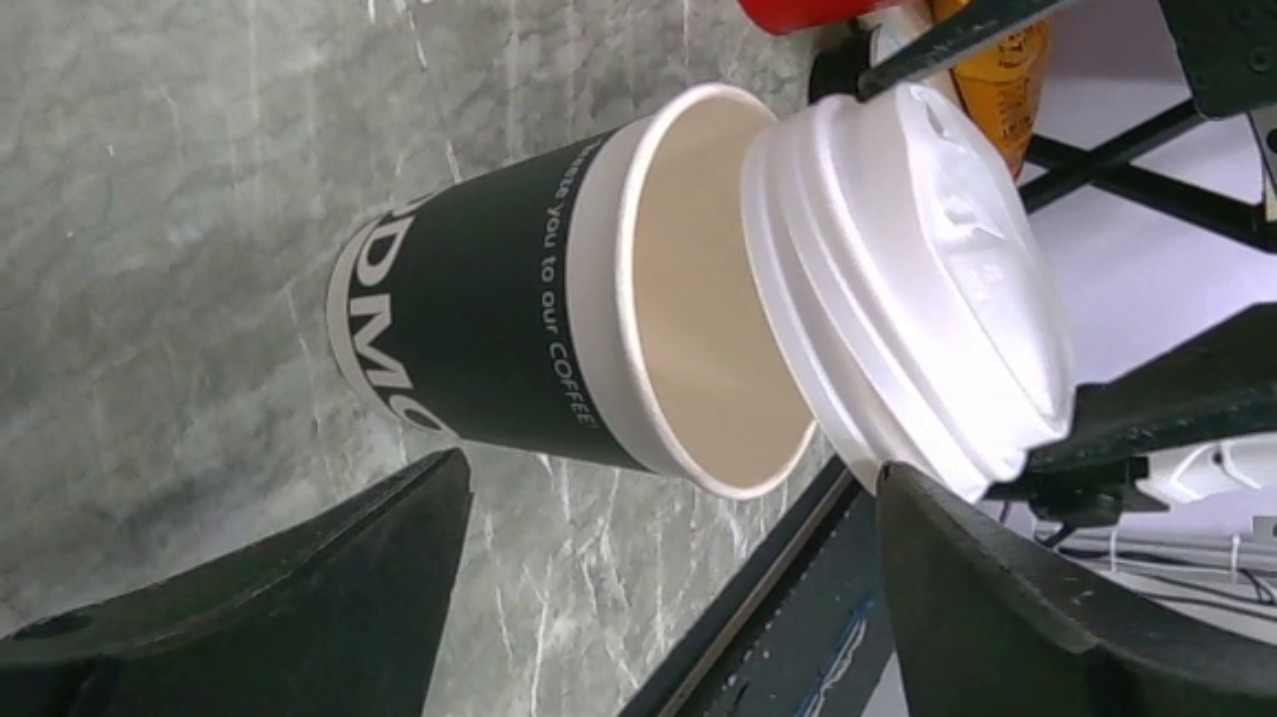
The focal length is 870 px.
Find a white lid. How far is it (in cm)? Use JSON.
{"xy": [914, 312], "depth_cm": 13.9}
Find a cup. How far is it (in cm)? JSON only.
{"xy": [561, 303], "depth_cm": 16.3}
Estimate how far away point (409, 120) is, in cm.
24.7
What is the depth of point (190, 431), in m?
0.195
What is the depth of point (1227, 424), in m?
0.157
